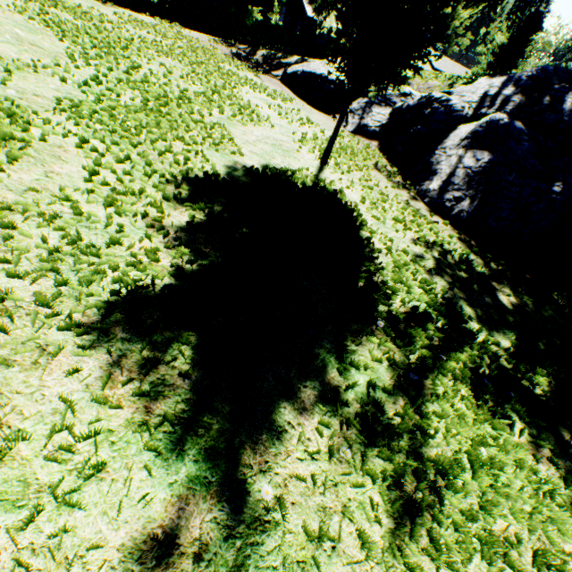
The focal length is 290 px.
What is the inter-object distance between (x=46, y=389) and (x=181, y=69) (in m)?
8.78

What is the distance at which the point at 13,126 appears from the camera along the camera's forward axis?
3.15m

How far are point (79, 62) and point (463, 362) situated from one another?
820cm

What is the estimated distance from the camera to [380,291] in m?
3.24

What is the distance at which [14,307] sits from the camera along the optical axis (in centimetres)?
178

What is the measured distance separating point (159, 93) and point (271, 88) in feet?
18.4

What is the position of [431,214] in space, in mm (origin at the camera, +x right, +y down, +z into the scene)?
(2868, -1421, 5648)

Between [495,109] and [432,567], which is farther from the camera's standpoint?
[495,109]

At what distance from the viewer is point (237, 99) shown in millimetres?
7082

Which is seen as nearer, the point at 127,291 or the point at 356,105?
the point at 127,291

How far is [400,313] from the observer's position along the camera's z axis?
3146 millimetres

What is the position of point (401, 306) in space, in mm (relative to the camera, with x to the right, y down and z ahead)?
(1276, 222, 3152)

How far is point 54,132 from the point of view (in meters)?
3.42

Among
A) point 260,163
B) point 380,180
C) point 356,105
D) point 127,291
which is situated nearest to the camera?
point 127,291

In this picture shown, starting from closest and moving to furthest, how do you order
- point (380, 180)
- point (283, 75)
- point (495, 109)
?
point (380, 180)
point (495, 109)
point (283, 75)

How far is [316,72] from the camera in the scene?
10023 millimetres

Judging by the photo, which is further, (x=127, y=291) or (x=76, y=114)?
(x=76, y=114)

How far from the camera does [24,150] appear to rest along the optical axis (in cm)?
294

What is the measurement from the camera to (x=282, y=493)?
60.6 inches

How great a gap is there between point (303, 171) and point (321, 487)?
4849mm

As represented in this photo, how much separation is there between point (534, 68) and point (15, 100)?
10543 millimetres

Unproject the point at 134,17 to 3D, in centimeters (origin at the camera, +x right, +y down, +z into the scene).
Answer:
(-576, -1020, 1087)

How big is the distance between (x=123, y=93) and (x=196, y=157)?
245 cm
